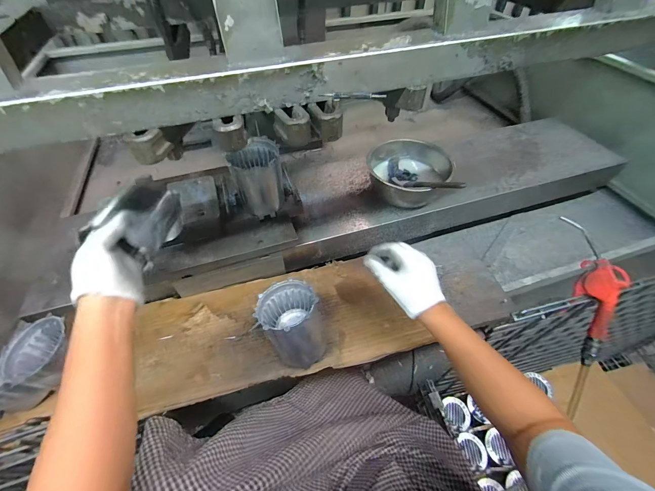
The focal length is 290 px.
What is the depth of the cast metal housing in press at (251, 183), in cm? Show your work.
Edges: (251, 137), (271, 217)
Real span: about 15.5 cm
Apparent span = sqrt((271 - 251)^2 + (217 - 137)^2) = 82 px
Depth = focal length * real span / apparent span = 290 * 15.5 / 82 = 54.8 cm
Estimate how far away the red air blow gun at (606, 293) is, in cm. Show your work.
Edges: (566, 217), (589, 365)
Real span: about 25.6 cm
Apparent span = sqrt((589 - 566)^2 + (365 - 217)^2) = 150 px
Depth = focal length * real span / apparent span = 290 * 25.6 / 150 = 49.5 cm
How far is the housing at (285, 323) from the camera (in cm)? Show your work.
Edges: (272, 284), (318, 361)
Real span: about 14.9 cm
Apparent span = sqrt((318 - 272)^2 + (361 - 284)^2) = 90 px
Depth = focal length * real span / apparent span = 290 * 14.9 / 90 = 48.0 cm
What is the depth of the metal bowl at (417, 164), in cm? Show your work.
Edges: (367, 168), (454, 168)
Real span: about 20.2 cm
Apparent span = 454 - 367 = 87 px
Depth = focal length * real span / apparent span = 290 * 20.2 / 87 = 67.3 cm
